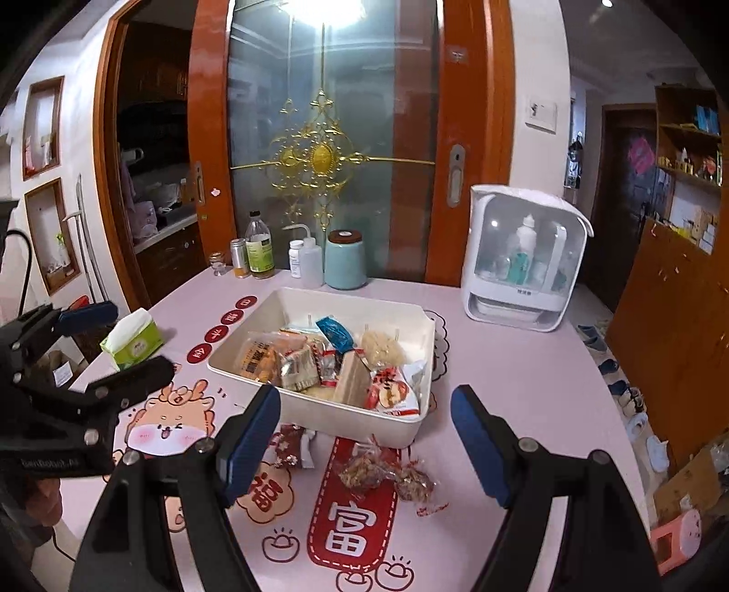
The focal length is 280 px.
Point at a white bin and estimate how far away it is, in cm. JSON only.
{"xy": [406, 323], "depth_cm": 50.7}
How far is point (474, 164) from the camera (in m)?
0.572
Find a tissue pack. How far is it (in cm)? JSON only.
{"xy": [135, 338], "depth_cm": 42.4}
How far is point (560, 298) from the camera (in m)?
0.492
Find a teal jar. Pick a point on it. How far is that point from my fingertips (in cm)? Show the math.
Where the fingertips would meet: at (367, 390), depth ≈ 12.9 cm
Teal jar: at (345, 272), depth ≈ 68.3 cm
Ahead = object depth - fingertip depth = 68.3 - 12.9 = 55.4 cm
Right of the fingertips ≈ -5.0 cm
Down from the fingertips ≈ -13.8 cm
Distance = √(ahead² + right² + down²) = √(55.4² + (-5.0)² + (-13.8)²) = 57.3 cm
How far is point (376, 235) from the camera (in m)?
0.756
